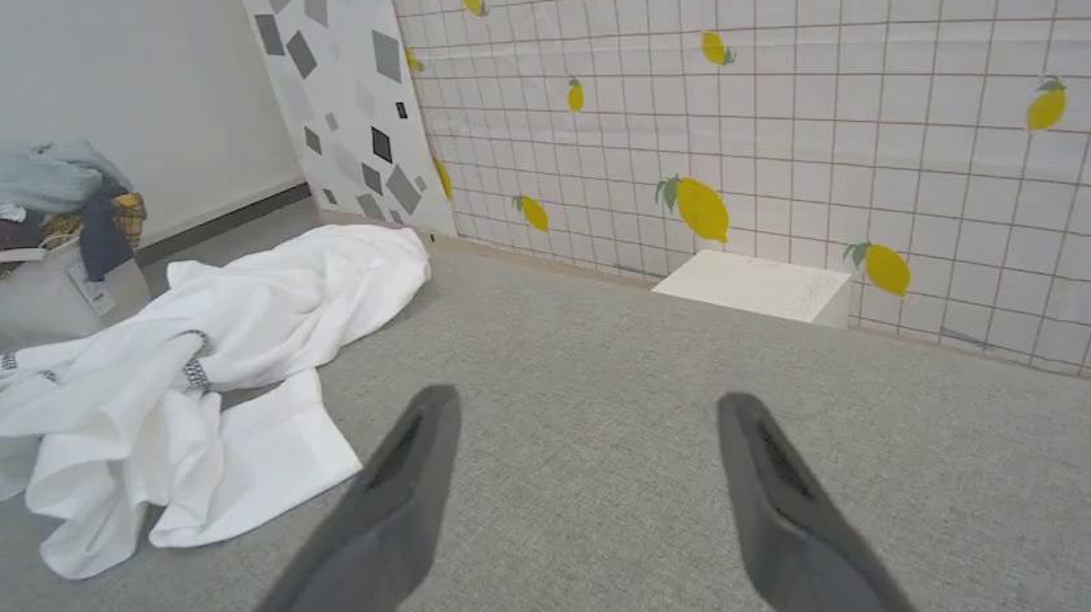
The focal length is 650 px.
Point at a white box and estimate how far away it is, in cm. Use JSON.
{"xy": [789, 292], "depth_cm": 81.9}
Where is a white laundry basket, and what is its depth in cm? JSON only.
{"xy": [34, 307], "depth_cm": 123.5}
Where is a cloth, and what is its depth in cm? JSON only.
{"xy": [82, 423], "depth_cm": 25.8}
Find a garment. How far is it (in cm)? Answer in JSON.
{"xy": [46, 176], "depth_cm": 121.2}
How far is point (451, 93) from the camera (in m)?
1.138
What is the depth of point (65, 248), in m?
1.247
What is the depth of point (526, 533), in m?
0.244
